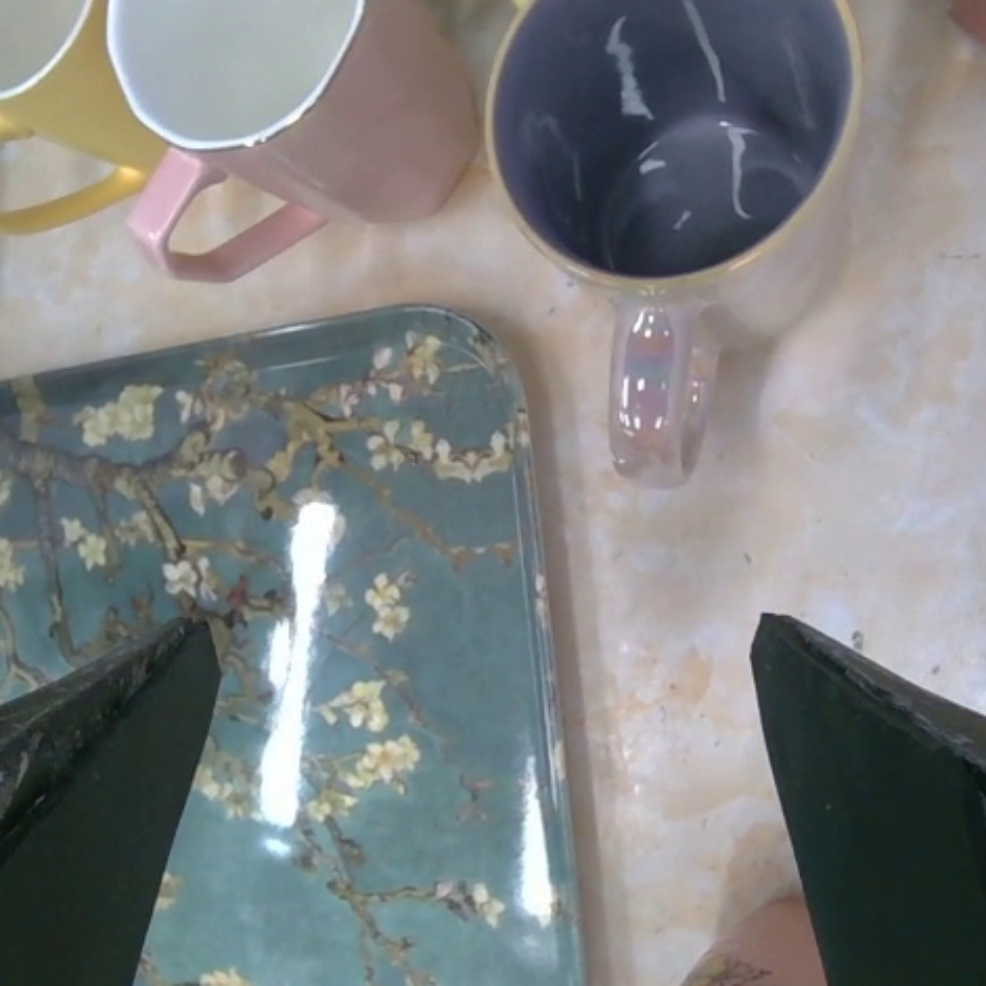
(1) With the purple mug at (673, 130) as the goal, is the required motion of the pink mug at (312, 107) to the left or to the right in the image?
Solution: Right.
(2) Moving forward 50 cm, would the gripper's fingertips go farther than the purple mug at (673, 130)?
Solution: Yes.
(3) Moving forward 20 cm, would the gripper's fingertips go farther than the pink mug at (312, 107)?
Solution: Yes.
